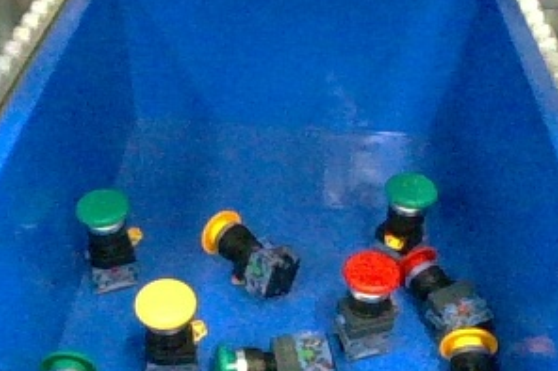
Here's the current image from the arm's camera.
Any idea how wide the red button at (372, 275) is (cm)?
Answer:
Around 3.9 cm.
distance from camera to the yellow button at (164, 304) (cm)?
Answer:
Around 48.8 cm.
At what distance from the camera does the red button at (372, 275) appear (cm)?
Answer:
Around 51.6 cm.
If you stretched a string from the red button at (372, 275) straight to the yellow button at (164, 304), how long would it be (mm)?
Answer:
Around 142 mm.
